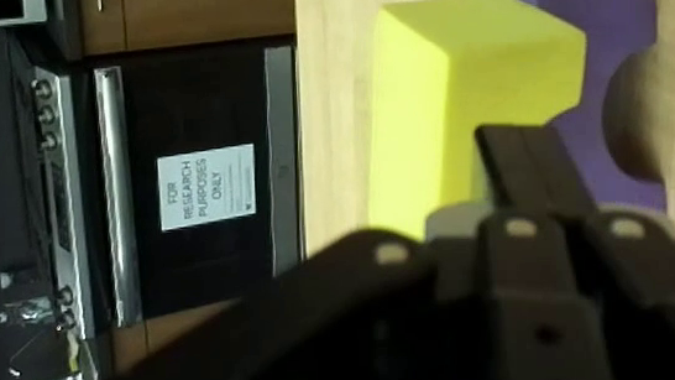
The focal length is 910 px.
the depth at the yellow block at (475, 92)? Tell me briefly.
Estimated at 20 cm.

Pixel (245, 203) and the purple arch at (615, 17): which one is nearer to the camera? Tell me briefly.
the purple arch at (615, 17)

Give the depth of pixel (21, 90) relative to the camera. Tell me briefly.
About 274 cm from the camera.

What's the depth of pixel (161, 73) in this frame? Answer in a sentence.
The depth is 249 cm.

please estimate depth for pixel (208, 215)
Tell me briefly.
271 cm.

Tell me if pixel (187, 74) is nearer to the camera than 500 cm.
yes

